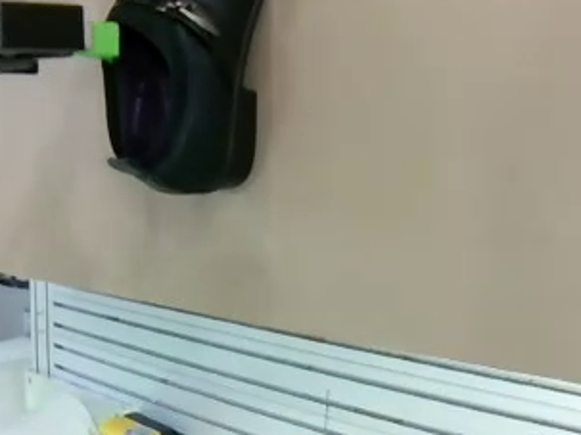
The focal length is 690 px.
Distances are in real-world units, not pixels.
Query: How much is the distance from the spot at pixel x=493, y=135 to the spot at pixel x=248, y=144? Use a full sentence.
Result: Measured in 3D, the distance from the spot at pixel x=493, y=135 to the spot at pixel x=248, y=144 is 180 mm.
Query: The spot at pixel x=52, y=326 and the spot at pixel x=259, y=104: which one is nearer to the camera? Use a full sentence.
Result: Looking at the spot at pixel x=52, y=326 and the spot at pixel x=259, y=104, what sits nearer the lens is the spot at pixel x=259, y=104.
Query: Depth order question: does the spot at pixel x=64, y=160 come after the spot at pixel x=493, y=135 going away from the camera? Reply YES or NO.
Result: YES
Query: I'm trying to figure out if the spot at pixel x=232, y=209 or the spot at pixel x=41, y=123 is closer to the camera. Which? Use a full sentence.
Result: Measured from the camera, the closer of the spot at pixel x=232, y=209 and the spot at pixel x=41, y=123 is the spot at pixel x=232, y=209.
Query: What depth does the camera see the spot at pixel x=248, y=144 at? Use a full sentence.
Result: The depth of the spot at pixel x=248, y=144 is 501 mm.
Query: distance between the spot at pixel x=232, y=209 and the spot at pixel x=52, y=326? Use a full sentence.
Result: Between the spot at pixel x=232, y=209 and the spot at pixel x=52, y=326, the distance is 519 mm.
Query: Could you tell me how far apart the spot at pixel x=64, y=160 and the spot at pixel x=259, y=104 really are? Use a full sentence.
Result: From the spot at pixel x=64, y=160 to the spot at pixel x=259, y=104 it is 252 mm.
